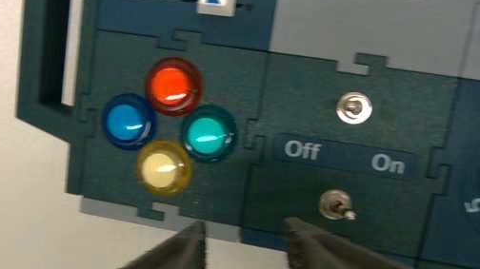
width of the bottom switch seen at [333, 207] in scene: 1.8 cm
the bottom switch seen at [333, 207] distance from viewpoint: 23.4 cm
